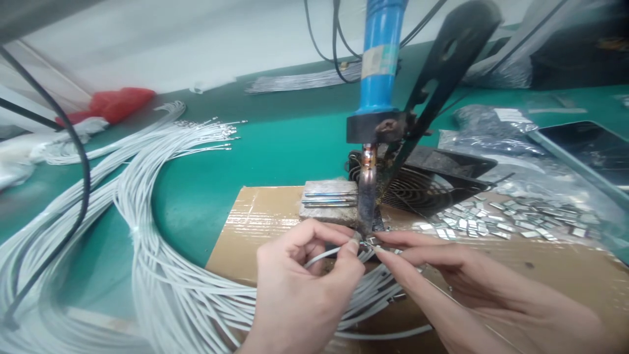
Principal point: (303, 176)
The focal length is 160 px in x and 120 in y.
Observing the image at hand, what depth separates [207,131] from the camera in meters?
0.498

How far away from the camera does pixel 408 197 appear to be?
7.44 inches

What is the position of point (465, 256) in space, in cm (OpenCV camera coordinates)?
(10.1, 6.6, 9.7)

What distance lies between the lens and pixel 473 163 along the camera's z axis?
0.142 meters

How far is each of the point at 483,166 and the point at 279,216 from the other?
0.259 metres

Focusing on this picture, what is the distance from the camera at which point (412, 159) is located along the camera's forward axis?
0.150m

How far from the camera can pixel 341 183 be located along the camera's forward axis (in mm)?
219

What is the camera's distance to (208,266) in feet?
0.763

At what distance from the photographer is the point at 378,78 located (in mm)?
83

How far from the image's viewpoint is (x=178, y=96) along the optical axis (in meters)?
0.821

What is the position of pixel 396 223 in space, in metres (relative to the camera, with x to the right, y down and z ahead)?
(0.130, 0.087, 0.219)

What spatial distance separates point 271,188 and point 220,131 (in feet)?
1.169

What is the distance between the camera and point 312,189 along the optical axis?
0.221m

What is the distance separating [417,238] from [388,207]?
0.388 feet

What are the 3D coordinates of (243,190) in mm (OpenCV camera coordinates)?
(-123, 36, 319)
